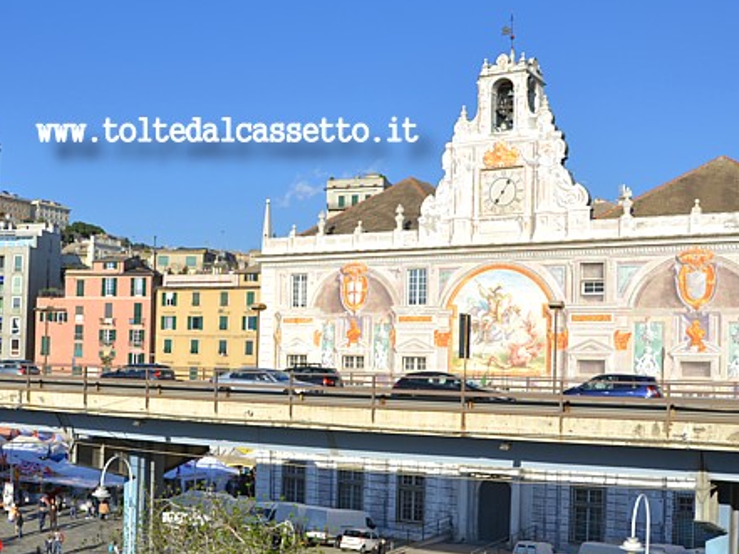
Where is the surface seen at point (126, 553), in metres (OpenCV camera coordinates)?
(-7.28, 8.31, 30.97)

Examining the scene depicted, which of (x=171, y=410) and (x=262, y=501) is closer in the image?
(x=171, y=410)

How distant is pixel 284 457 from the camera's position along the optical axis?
63001 millimetres

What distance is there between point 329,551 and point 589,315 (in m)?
18.9

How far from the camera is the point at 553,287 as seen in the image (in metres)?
59.2

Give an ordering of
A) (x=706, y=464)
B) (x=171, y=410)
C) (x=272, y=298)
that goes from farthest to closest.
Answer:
1. (x=272, y=298)
2. (x=171, y=410)
3. (x=706, y=464)

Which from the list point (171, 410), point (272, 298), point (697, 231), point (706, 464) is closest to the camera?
point (706, 464)

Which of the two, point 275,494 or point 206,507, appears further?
point 275,494

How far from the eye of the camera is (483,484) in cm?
6130

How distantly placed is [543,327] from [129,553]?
1335 inches

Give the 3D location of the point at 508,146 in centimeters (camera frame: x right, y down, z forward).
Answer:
(774, -731, 6093)

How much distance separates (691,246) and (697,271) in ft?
4.40

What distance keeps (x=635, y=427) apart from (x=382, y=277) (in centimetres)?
3523

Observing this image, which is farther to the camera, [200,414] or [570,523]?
[570,523]

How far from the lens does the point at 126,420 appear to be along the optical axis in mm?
37730

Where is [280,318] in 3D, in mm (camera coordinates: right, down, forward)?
(-5667, 2673, 67214)

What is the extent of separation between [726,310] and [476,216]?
46.9 feet

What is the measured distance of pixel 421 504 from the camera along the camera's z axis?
6098cm

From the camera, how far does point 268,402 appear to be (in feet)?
112

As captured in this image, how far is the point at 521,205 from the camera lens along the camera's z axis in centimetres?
6037

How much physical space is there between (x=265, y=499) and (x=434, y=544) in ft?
38.3

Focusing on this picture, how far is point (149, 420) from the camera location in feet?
122

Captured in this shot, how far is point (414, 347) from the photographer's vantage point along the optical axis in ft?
206
